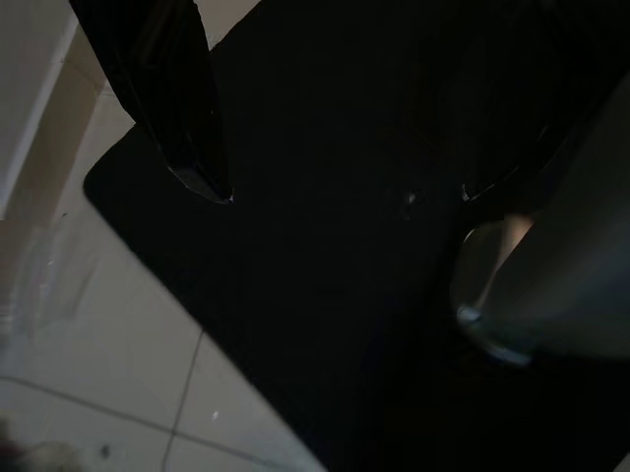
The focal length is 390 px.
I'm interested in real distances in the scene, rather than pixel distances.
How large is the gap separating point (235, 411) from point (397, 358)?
0.871 feet

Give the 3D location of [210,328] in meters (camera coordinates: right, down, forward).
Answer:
(-0.175, 0.138, 0.640)

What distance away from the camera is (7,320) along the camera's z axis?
2.168 ft

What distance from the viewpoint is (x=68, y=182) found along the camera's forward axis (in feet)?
2.40

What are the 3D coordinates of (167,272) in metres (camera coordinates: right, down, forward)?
(-0.257, 0.048, 0.670)

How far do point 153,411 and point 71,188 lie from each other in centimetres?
44.1

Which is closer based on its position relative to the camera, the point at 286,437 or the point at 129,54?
the point at 129,54

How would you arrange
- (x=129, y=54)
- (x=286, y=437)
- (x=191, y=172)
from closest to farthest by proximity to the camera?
(x=129, y=54), (x=191, y=172), (x=286, y=437)

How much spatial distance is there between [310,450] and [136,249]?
44.6cm

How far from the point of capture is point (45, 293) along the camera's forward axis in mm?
689

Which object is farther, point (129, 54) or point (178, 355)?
point (178, 355)

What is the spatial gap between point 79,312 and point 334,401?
18.45 inches

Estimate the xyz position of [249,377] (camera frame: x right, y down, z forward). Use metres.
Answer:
(-0.107, 0.210, 0.616)

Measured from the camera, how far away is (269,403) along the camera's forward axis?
604 millimetres

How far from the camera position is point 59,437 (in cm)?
63.3

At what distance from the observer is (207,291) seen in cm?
65.3

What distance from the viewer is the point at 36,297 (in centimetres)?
67.9

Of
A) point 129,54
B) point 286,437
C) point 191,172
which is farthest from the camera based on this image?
point 286,437

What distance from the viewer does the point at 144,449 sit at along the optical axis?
2.027 feet

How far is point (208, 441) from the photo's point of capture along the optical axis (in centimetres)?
60.7

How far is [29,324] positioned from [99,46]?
78.7cm

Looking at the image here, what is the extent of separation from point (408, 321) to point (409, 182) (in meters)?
0.21
